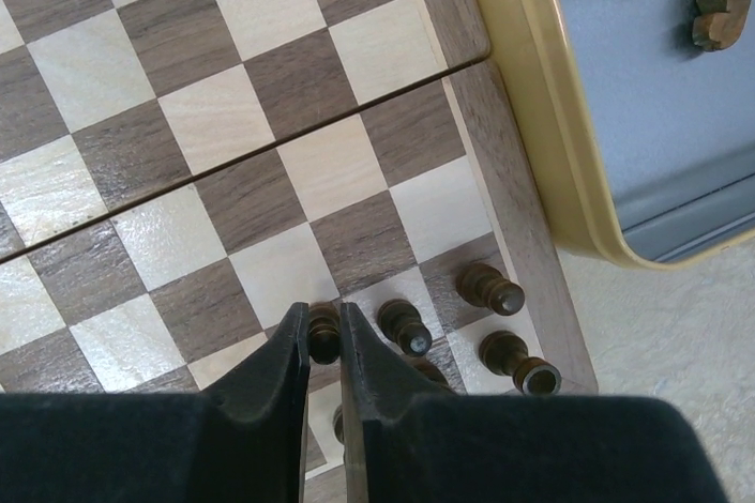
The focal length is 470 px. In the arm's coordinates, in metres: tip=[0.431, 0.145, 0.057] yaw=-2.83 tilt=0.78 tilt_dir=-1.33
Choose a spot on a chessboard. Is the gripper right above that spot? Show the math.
Chessboard: at (162, 168)
Spot straight below the gripper: (321, 300)
Error right in the image: about -0.055 m
Error up in the image: about 0.046 m
Image right, in the arm's axes = (cos(yaw), sin(yaw)) = (cos(-2.83), sin(-2.83)) = (-0.952, -0.307)
Image up, in the arm's axes = (-sin(yaw), cos(yaw)) = (0.307, -0.952)
Move = error right * image right + error up * image up = -0.055 * (-0.952, -0.307) + 0.046 * (0.307, -0.952) = (0.066, -0.027) m
Target = tip + move = (0.431, 0.145) + (0.066, -0.027) = (0.497, 0.118) m
Length of the move = sqrt(0.066^2 + (-0.027)^2) = 0.071 m
Lined up (within 0.02 m)? 0.071 >= 0.02, so no
